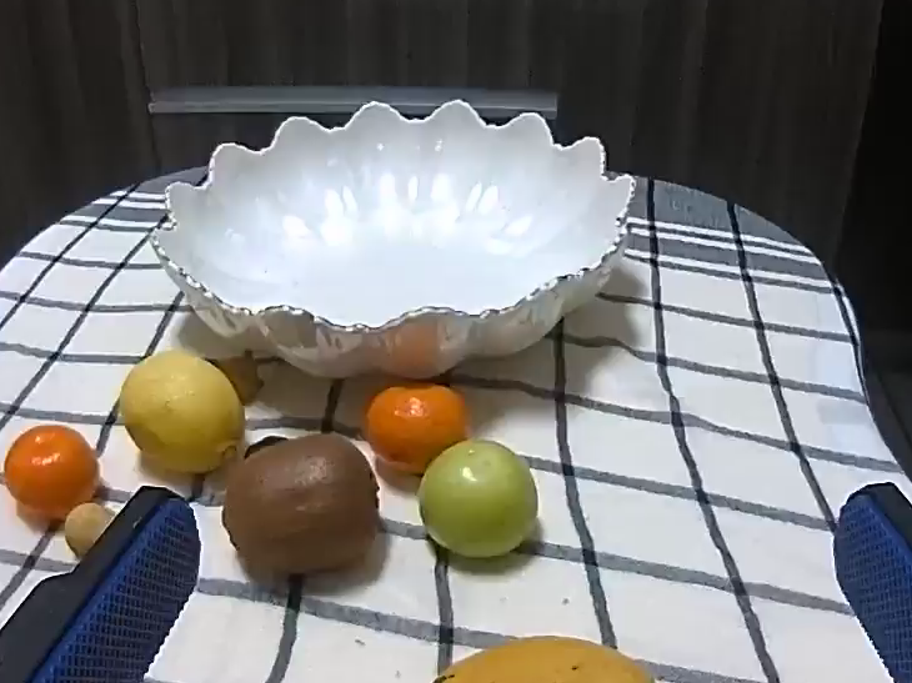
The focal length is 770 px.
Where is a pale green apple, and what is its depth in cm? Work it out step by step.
Pixel: (477, 497)
Edges: (477, 438), (477, 561)
Apparent size = 561 − 438 = 123 px
Physical size ≈ 4.9 cm
Depth = focal length × physical size ÷ apparent size = 770 × 4.9 ÷ 123 = 30.7 cm
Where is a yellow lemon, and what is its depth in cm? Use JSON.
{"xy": [181, 413], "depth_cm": 31.0}
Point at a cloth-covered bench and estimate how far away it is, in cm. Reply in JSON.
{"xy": [731, 445], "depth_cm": 35.8}
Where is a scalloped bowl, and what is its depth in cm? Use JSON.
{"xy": [394, 232], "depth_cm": 53.9}
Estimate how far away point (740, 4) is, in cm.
91.8
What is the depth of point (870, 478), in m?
0.334
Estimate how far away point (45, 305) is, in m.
0.452
